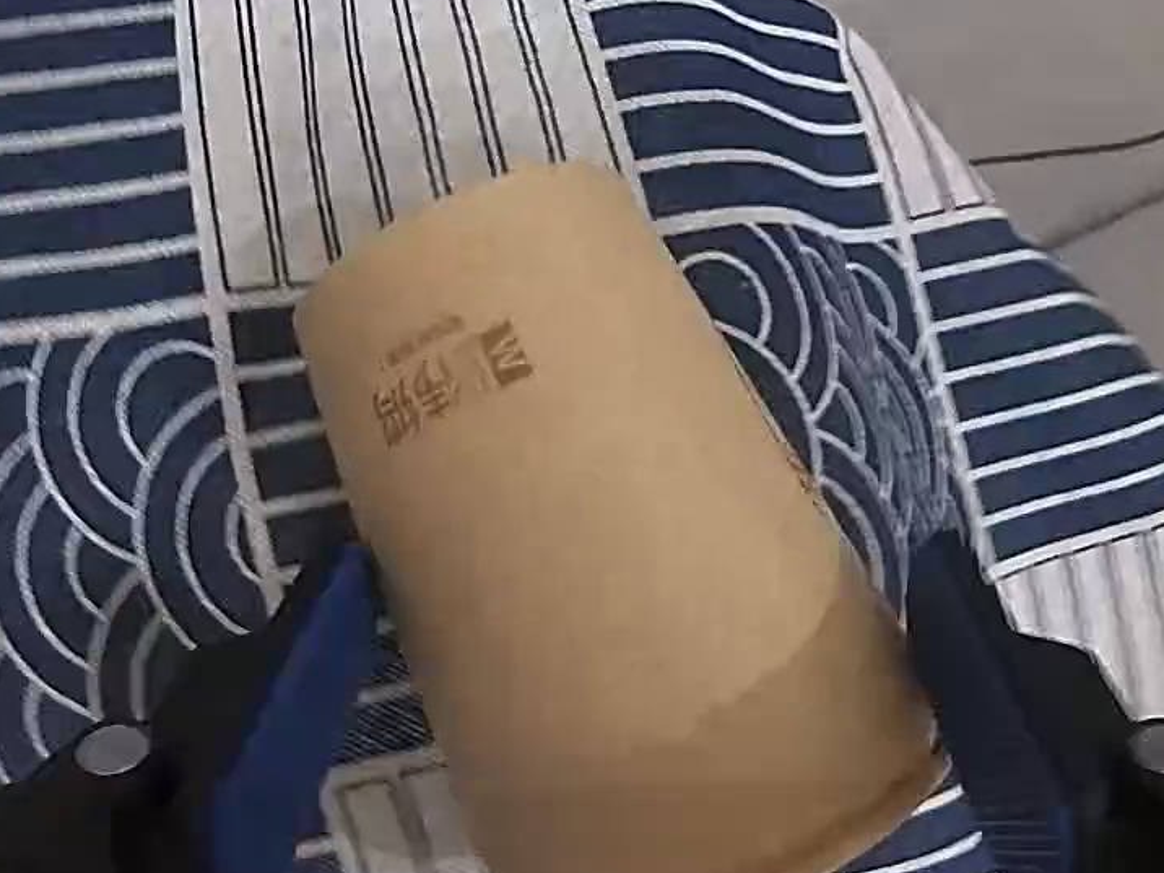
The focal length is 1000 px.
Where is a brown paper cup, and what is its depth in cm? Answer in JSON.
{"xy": [662, 677], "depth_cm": 9.7}
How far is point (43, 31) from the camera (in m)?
0.142
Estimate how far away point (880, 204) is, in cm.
19.6
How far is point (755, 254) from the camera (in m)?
0.175
